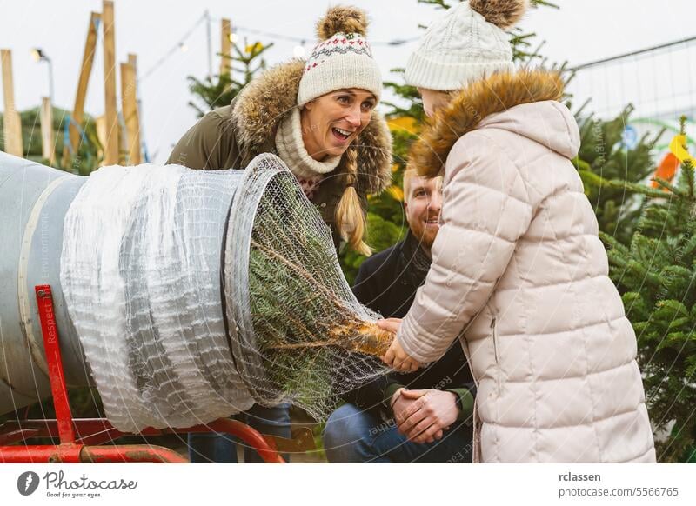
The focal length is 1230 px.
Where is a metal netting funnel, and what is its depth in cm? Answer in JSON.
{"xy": [291, 297], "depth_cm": 295.5}
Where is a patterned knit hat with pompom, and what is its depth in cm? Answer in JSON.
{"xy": [340, 56], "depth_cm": 315.9}
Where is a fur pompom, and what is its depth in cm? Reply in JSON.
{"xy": [342, 22], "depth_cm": 322.3}
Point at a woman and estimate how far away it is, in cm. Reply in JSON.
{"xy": [311, 149], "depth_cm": 320.2}
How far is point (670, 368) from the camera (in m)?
3.665
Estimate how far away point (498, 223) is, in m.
2.756
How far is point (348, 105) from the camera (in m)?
3.160
